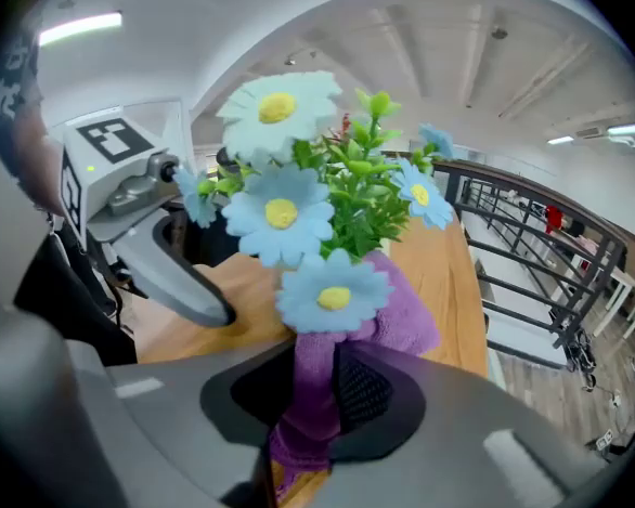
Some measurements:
Which of the point at 189,325 or the point at 318,382 is the shorter distance from the camera? Answer: the point at 318,382
Estimate how far from the lens the point at 220,277 is. [cm] Round it. Answer: 24 centimetres
So how far away from us is the point at 433,245 in this picture in cm? Round it. Answer: 31 centimetres
i need the depth for the point at 427,276
[cm] Round it. Answer: 22 centimetres
